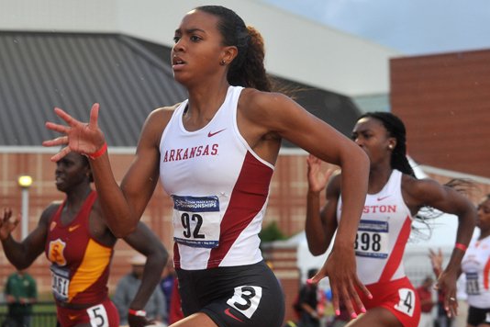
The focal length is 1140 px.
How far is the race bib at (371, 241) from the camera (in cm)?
735.2
